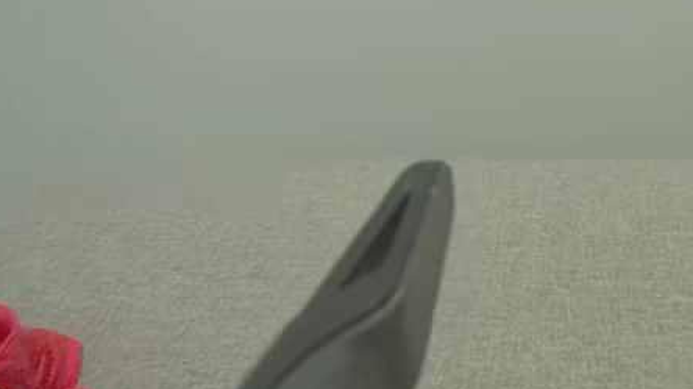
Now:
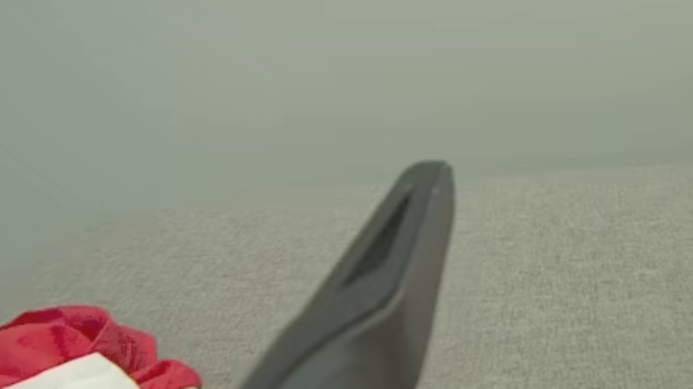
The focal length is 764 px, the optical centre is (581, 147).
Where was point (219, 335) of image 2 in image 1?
[158, 346]
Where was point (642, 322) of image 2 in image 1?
[674, 368]
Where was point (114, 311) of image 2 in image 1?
[37, 307]
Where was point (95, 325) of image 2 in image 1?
[2, 331]
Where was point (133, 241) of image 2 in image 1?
[79, 216]
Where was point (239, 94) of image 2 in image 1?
[229, 48]
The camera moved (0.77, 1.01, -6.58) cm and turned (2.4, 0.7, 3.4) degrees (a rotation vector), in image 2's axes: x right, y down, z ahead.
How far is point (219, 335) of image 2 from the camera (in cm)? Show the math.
In image 1: (158, 346)
Lens distortion: small
Without the rotation = (158, 346) rotated by (-2.4, -0.7, -3.4) degrees = (154, 408)
Parallax in y = 408 - 335 = 73 px
Pixels from centre = 408 - 147 = 261 px
Depth = (focal length × move down - pixels from centre × move ahead) / parallax = (764 × 1.01 - 261 × (-6.58)) / 73 = (771.64 - (-1717.38)) / 73 = 2489.02 / 73 = 34.1 cm
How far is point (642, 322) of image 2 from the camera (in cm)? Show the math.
In image 1: (674, 368)
Lens distortion: small
Without the rotation = (674, 368) rotated by (-2.4, -0.7, -3.4) degrees = (680, 397)
Parallax in y = 397 - 322 = 75 px
Pixels from centre = 397 - 147 = 250 px
Depth = (focal length × move down - pixels from centre × move ahead) / parallax = (764 × 1.01 - 250 × (-6.58)) / 75 = (771.64 - (-1645)) / 75 = 2416.64 / 75 = 32.2 cm
